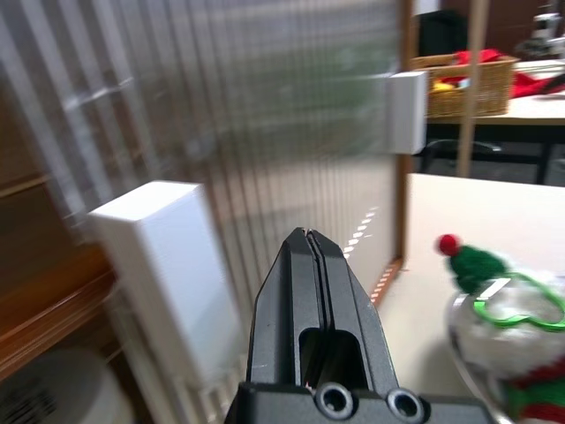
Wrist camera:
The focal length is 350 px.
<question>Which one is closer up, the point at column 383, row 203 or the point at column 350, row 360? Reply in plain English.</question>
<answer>Closer: the point at column 350, row 360</answer>
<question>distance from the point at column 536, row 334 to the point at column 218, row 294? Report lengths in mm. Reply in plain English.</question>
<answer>~180 millimetres</answer>
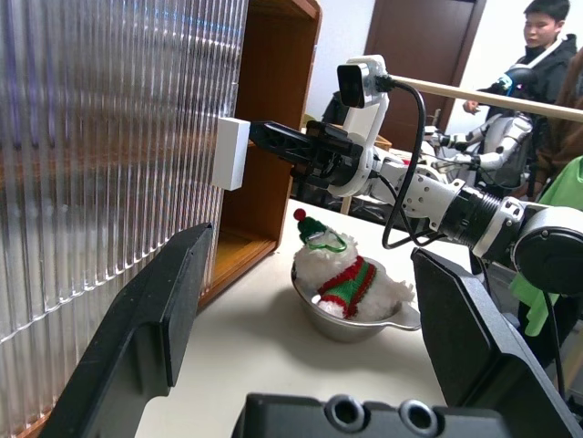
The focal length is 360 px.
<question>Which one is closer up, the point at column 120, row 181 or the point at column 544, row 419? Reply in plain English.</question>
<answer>Closer: the point at column 544, row 419</answer>
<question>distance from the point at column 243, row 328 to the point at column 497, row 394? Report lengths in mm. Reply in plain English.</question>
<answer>~310 millimetres</answer>
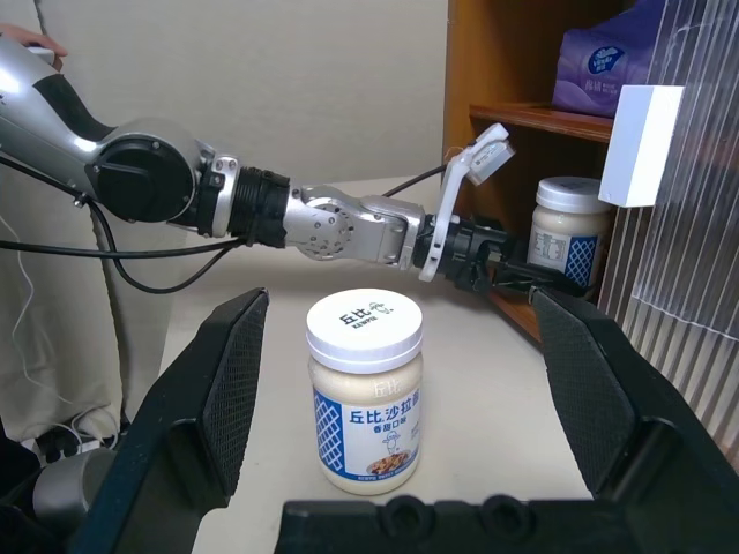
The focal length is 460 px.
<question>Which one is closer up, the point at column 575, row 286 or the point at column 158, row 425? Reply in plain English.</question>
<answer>Closer: the point at column 158, row 425</answer>
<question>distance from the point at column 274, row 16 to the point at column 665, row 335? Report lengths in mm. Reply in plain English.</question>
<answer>~841 millimetres</answer>
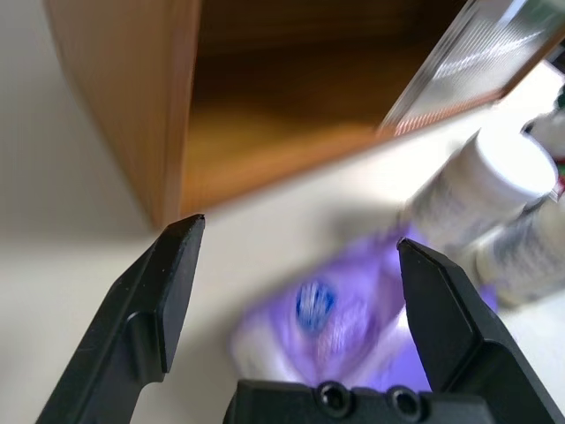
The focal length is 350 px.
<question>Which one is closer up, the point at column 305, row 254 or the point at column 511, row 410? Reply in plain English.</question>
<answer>Closer: the point at column 511, row 410</answer>
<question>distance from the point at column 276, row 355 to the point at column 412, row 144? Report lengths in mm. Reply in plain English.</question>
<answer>~259 millimetres</answer>
